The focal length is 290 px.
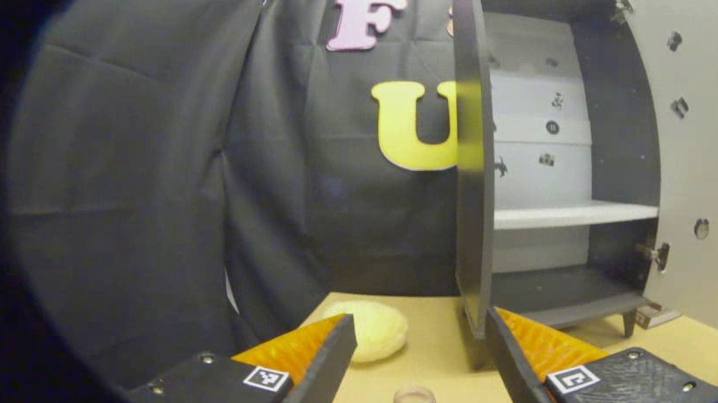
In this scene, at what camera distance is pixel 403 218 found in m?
0.789

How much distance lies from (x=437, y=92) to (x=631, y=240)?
2.404 feet

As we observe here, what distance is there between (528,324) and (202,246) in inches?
33.88

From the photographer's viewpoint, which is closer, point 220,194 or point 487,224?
point 487,224

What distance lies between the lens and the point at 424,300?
0.787 metres

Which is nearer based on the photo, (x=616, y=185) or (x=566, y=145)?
(x=616, y=185)

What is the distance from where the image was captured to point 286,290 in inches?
33.68

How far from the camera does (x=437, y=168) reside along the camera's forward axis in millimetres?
766

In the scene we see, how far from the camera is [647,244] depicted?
31.9cm

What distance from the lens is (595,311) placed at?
0.338 metres

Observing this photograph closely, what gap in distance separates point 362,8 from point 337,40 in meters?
0.208

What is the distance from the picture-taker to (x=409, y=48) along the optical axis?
0.817 metres

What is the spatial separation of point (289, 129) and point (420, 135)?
41.7 centimetres

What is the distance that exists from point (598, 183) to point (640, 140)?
21.5cm

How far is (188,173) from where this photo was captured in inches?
28.05

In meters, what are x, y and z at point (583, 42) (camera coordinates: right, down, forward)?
(0.606, -0.517, 0.468)

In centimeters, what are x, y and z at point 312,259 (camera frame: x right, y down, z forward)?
(-15.4, 20.8, 86.3)

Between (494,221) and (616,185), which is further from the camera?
(616,185)

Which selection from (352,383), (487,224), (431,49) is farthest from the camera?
(431,49)

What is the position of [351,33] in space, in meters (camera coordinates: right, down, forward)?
(-0.064, -0.686, 0.849)

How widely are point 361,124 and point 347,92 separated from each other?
5.36 inches

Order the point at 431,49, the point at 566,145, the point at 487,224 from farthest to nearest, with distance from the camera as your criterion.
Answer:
the point at 431,49 > the point at 566,145 > the point at 487,224

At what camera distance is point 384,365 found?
48.2 centimetres
